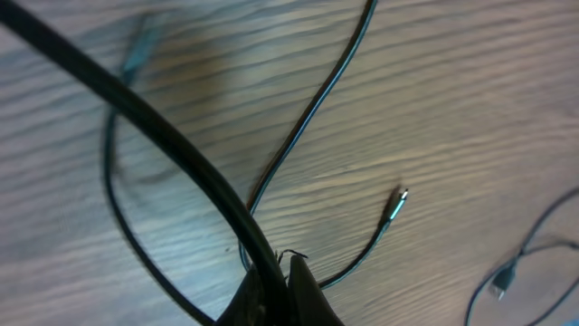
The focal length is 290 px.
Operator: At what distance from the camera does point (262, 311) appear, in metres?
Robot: Close to 0.060m.
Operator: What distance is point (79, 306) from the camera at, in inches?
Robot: 7.9in or so.
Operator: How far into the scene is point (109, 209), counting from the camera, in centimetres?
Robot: 18.1cm or so.
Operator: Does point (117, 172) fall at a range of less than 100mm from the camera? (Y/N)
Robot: N.
